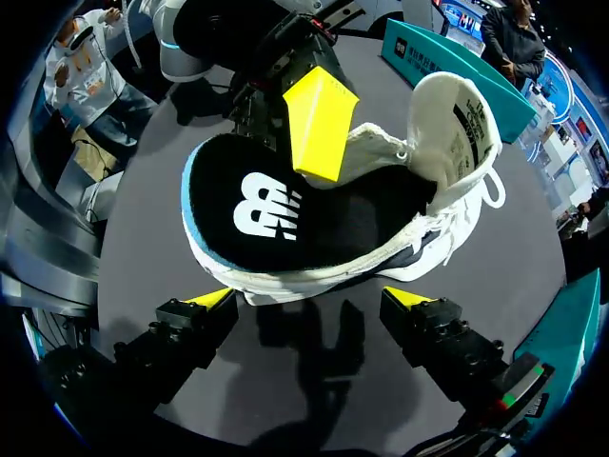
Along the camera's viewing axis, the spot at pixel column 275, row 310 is 6.9 inches out.
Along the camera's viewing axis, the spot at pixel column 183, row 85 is 14.6 inches out.
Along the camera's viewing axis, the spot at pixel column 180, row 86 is 14.6 inches out.
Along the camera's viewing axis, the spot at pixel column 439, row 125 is 3.6 inches out.
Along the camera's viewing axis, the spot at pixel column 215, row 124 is 11.2 inches out.
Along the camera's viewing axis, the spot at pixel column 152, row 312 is 6.4 inches out.
